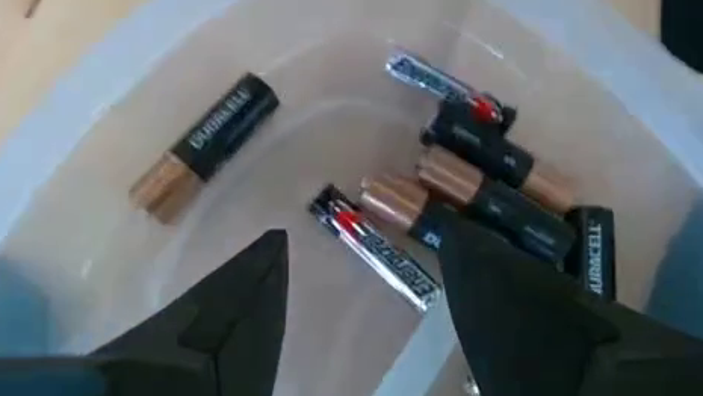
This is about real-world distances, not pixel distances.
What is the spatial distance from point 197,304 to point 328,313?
7.7cm

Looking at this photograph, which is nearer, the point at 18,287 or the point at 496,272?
the point at 496,272

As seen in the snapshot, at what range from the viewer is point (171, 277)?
0.14 m

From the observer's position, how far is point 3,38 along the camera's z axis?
13.8 cm

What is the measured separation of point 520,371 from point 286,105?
106 millimetres

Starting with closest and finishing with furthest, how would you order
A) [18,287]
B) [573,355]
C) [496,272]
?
[573,355]
[496,272]
[18,287]

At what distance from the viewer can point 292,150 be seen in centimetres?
15.2

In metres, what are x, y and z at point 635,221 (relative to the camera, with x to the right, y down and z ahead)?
(0.085, 0.007, 0.154)

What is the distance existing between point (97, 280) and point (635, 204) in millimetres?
161

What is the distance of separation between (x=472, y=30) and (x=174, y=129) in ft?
0.34

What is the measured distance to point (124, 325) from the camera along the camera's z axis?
0.14m

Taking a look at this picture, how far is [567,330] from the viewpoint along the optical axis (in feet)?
0.22

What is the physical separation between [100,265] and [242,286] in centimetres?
8.3

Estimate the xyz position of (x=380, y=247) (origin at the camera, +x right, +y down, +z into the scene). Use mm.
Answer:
(8, 14, 141)

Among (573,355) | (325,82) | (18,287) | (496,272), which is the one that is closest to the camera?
(573,355)

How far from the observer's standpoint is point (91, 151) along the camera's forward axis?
0.14 metres

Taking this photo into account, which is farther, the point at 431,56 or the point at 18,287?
the point at 431,56

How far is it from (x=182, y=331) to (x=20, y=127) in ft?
0.36

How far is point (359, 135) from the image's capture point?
155mm

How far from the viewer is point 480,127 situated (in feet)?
0.46

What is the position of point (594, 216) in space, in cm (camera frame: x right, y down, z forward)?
(6.5, 0.5, 13.8)

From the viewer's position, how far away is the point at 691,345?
6.4 cm
